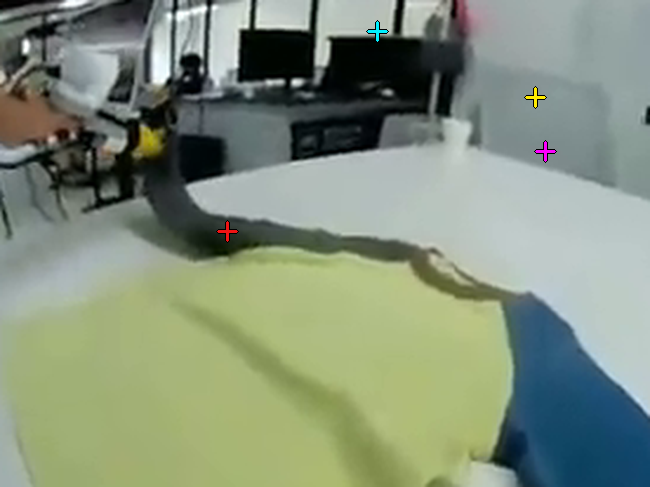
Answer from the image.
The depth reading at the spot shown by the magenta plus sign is 1.30 metres.
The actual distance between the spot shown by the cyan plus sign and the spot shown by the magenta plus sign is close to 3.15 metres.
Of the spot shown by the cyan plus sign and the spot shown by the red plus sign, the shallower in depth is the spot shown by the red plus sign.
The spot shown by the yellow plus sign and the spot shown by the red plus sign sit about 1.10 metres from each other.
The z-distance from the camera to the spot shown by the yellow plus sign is 1.32 metres.
